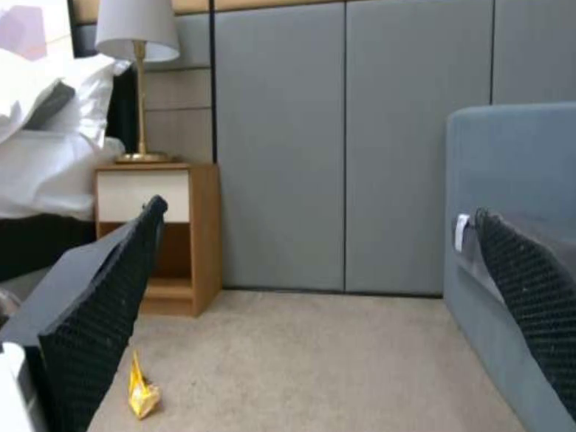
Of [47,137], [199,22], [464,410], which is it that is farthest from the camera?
[199,22]

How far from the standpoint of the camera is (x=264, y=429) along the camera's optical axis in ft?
2.491

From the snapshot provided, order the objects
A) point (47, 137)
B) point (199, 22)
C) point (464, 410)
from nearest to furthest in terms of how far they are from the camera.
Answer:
point (464, 410), point (47, 137), point (199, 22)

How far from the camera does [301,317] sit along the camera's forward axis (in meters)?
1.319

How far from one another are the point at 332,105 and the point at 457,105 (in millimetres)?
486

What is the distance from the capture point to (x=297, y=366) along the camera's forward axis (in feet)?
3.262

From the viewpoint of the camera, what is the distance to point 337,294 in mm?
1537

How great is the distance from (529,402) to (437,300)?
0.743 meters

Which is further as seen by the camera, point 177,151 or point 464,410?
point 177,151

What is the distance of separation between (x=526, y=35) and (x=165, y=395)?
1539 mm

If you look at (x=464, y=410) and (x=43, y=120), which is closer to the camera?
(x=464, y=410)

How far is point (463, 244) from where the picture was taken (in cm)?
103.0

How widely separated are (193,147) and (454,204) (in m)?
1.077

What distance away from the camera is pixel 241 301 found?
1.480 metres

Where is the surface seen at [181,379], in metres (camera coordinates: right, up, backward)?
(-0.280, -0.321, -0.944)

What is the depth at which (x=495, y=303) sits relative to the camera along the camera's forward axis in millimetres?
851

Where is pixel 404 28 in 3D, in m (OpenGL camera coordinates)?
(0.454, 0.548, -1.398)

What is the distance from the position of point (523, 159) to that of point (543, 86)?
0.336 metres

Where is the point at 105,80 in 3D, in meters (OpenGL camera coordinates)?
(-0.751, 0.419, -1.493)

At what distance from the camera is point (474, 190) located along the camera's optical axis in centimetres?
122.8

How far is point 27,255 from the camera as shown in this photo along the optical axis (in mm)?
1122

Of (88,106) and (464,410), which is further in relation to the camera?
(88,106)

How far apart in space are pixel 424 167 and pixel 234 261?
859 mm
